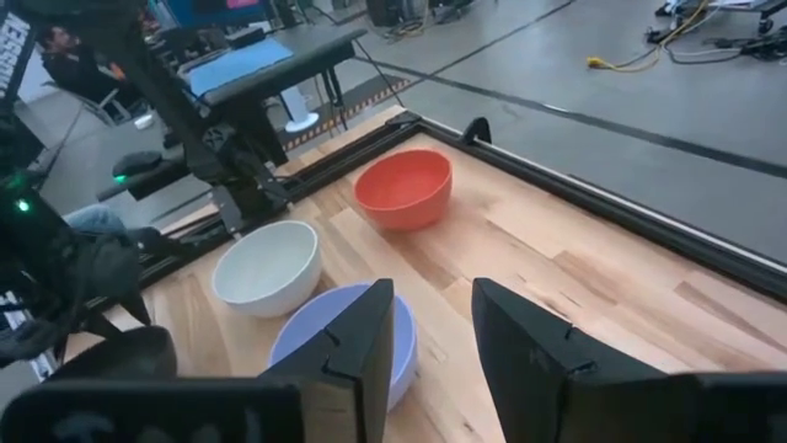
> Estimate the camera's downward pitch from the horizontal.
38 deg
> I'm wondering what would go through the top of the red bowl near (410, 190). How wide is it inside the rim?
14.6 cm
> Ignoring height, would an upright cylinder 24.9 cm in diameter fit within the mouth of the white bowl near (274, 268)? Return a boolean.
False
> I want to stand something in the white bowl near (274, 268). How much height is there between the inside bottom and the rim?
6.2 cm
